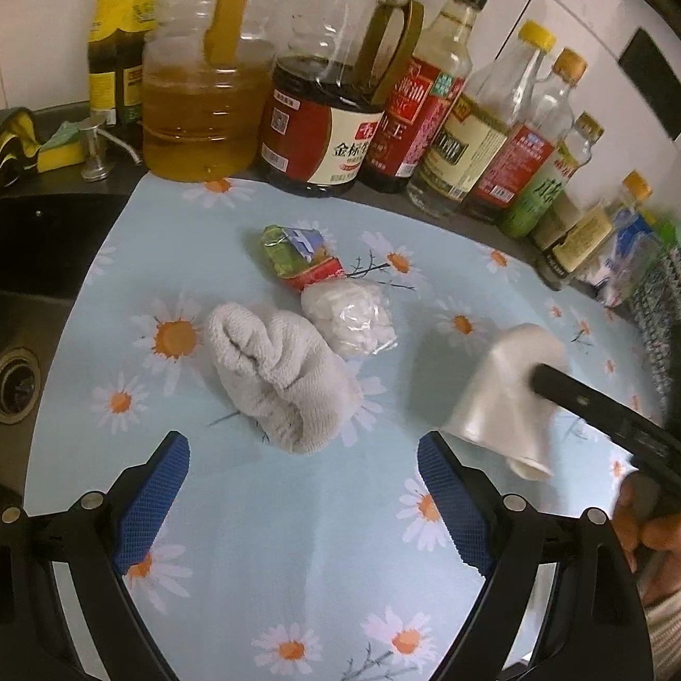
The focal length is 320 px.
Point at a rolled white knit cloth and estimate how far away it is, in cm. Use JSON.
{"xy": [278, 383], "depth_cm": 14.4}
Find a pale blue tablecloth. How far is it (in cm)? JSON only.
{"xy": [284, 550], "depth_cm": 15.3}
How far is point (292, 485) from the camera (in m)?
0.170
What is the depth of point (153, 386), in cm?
17.4
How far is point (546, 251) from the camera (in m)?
0.311
